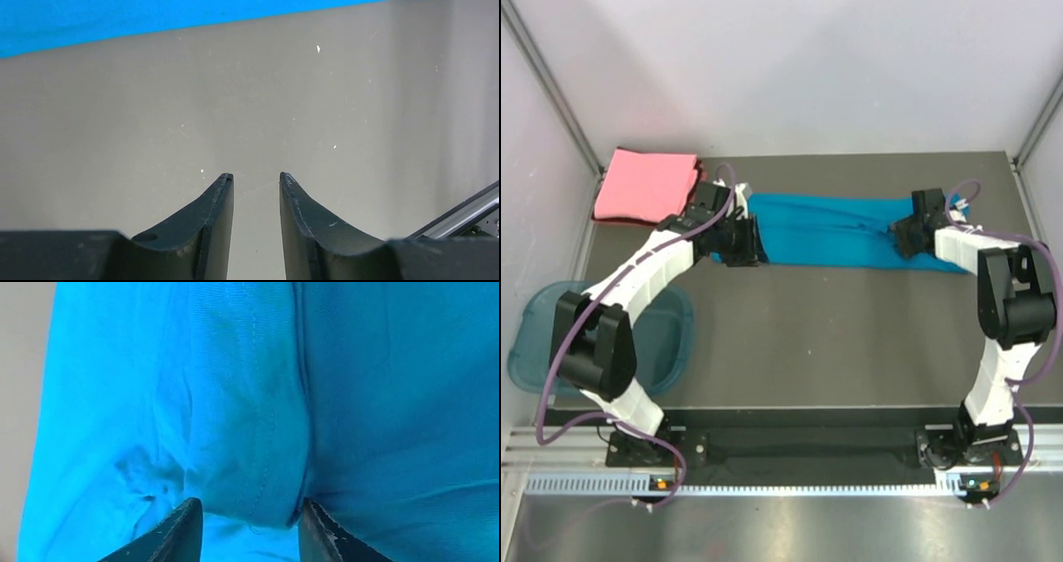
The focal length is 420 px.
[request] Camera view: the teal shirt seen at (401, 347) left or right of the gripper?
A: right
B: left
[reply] A: right
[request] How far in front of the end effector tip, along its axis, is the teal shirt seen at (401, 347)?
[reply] 1.2 centimeters
